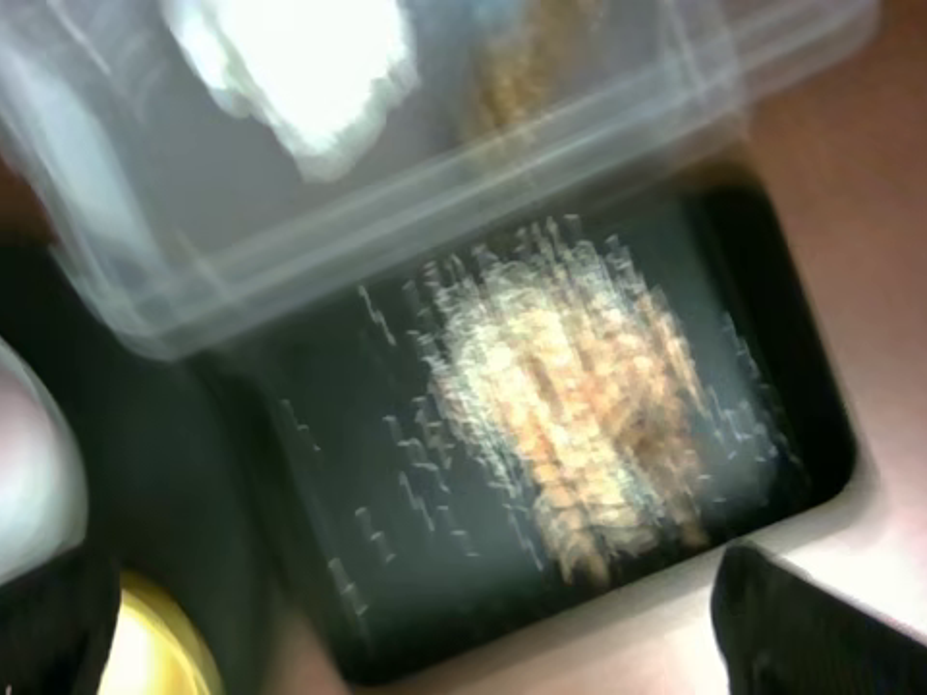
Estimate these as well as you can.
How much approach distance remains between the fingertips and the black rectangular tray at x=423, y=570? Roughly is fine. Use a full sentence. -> The forward offset of the black rectangular tray at x=423, y=570 from the gripper's fingertips along the approach axis is 17 centimetres.
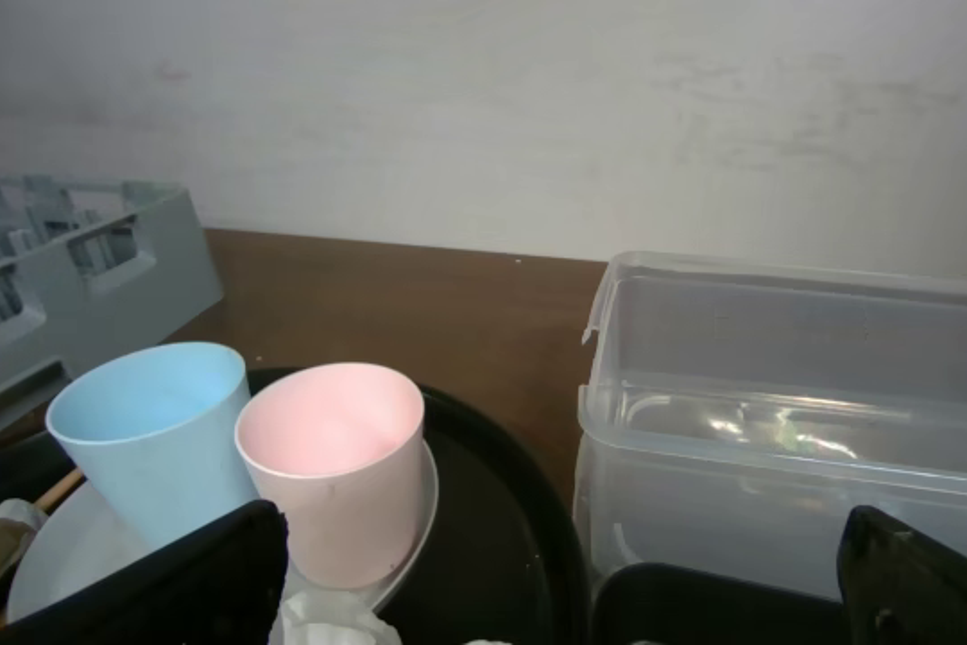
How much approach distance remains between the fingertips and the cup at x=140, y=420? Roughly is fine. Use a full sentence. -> The forward offset of the cup at x=140, y=420 from the gripper's fingertips along the approach axis is 16 centimetres.
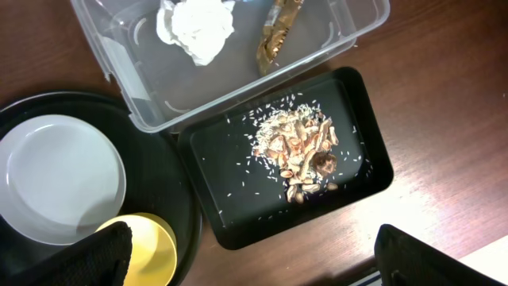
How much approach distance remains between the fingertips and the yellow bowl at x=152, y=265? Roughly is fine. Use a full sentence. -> The forward offset of the yellow bowl at x=152, y=265 from the gripper's fingertips along the approach axis is 20 centimetres.
